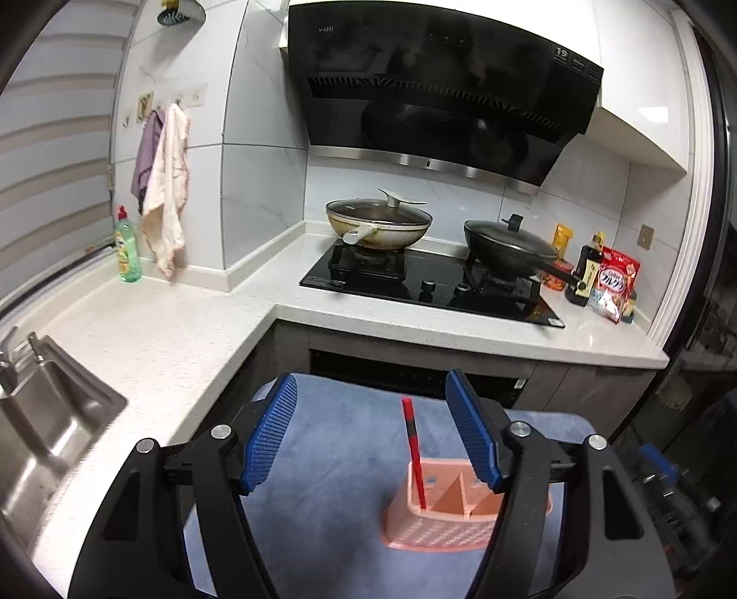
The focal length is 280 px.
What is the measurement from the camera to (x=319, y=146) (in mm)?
938

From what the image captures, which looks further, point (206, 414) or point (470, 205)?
point (470, 205)

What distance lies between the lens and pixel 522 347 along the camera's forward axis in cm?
60.6

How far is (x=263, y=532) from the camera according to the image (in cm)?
24.6

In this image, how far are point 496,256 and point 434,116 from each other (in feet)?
1.62

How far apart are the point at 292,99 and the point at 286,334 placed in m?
0.74

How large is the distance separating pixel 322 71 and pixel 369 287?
25.21 inches

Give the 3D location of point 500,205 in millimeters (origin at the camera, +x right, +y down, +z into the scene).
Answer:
(529, -377, 1011)

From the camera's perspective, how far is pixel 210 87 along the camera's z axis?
42.4cm

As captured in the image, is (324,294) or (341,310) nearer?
(341,310)

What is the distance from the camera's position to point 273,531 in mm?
251

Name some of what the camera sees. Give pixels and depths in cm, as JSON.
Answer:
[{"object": "soft blue mat", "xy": [332, 443], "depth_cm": 39.7}, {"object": "red chopstick", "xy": [413, 454], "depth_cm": 23.2}, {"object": "pink utensil caddy", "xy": [442, 516], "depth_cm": 18.9}]

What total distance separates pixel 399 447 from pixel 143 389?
0.43 metres

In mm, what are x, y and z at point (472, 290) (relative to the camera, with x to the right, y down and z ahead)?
(311, -27, 813)

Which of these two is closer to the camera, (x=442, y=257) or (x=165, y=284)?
(x=165, y=284)

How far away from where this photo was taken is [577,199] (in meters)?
0.93

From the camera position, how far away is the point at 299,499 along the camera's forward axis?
0.30m

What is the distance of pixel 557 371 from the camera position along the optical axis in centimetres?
64.2
